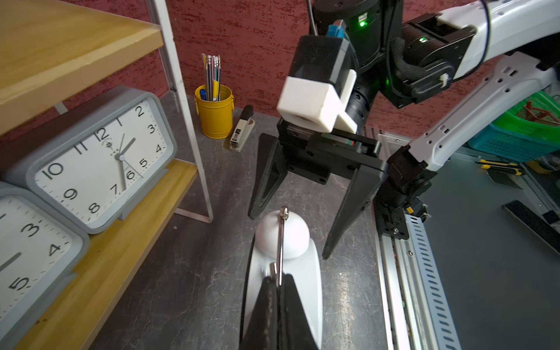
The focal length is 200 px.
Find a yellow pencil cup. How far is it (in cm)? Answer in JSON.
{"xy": [214, 112], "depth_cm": 53.0}
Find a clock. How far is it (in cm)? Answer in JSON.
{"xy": [92, 161], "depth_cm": 20.3}
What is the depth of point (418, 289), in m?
0.393
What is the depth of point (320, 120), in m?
0.118
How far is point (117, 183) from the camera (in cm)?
23.5
